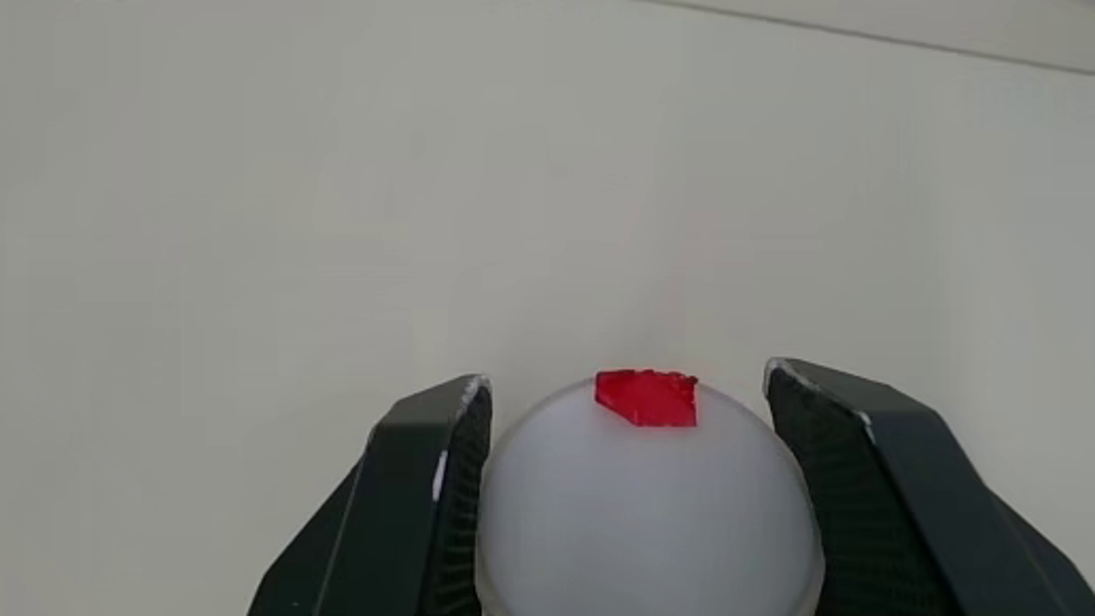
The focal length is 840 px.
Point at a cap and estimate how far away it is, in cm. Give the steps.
Pixel: (648, 568)
Edges: (477, 566), (820, 586)
Size in pixels = sqrt((820 - 477)^2 + (586 - 566)^2) = 344 px
True size: about 3.2 cm
Depth = focal length * true size / size in pixels = 840 * 3.2 / 344 = 7.8 cm
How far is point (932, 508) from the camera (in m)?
0.065
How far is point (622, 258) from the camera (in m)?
0.139
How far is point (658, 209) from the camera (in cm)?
14.7
